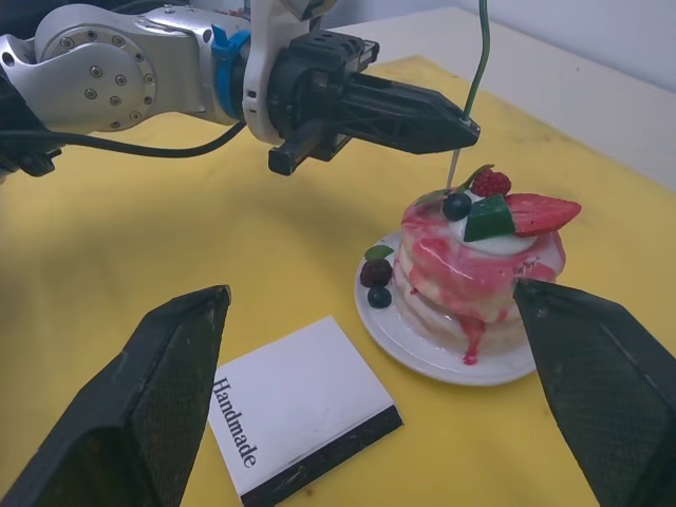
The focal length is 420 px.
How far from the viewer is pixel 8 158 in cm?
22.4

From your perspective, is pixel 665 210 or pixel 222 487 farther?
pixel 665 210

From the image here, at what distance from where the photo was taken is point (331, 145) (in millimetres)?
239

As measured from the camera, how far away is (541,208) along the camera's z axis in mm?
195

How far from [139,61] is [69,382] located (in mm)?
182

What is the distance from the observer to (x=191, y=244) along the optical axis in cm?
30.1

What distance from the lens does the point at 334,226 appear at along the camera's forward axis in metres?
0.315

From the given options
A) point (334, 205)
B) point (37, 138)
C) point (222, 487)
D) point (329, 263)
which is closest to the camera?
point (222, 487)

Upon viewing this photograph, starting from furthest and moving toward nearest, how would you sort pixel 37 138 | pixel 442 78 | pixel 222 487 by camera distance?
pixel 442 78 → pixel 37 138 → pixel 222 487

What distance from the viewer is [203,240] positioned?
0.997 feet

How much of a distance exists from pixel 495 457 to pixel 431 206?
0.423ft

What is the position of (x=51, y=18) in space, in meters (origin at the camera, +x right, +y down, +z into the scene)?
(-0.152, -0.122, 0.217)

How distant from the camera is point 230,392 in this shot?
21.1 cm

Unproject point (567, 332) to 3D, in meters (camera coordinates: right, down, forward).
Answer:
(0.045, 0.016, 0.080)

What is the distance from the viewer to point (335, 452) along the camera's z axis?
194mm

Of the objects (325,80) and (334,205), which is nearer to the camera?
(325,80)

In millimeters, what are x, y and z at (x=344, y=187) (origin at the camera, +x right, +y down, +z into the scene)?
(6, -52, 350)

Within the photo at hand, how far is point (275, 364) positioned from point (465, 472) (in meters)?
0.108

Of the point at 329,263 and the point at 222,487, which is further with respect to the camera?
the point at 329,263

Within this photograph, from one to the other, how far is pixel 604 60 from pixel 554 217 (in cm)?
55.6

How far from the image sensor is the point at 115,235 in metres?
0.309

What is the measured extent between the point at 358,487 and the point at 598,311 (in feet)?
0.511
